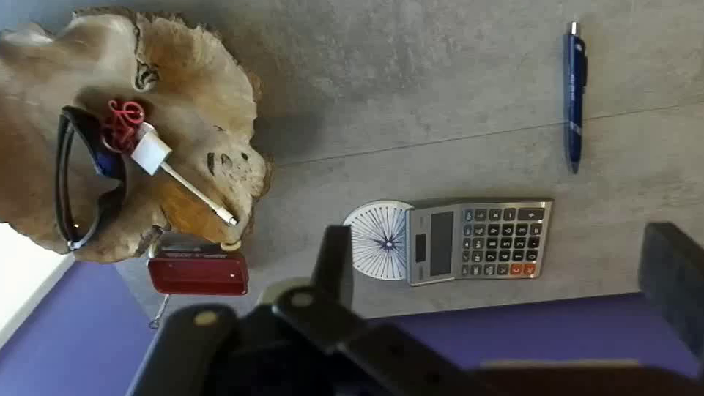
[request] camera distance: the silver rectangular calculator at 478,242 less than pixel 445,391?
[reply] Nope.
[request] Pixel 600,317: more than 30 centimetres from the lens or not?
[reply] Yep.
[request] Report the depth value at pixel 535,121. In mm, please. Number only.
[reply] 466
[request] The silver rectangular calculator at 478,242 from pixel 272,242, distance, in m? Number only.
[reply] 0.220
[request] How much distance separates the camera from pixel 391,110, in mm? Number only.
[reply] 480
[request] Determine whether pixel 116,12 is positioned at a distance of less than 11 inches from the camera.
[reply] Nope.
